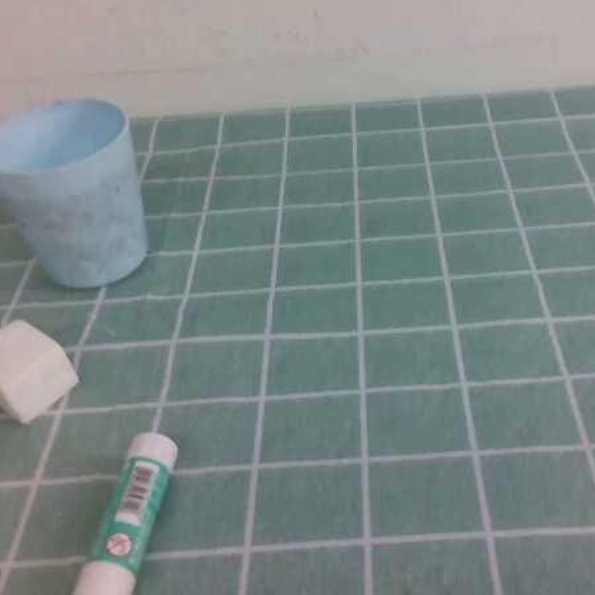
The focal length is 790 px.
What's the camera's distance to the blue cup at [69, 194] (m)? 0.402m
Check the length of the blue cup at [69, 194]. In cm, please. 10.3cm
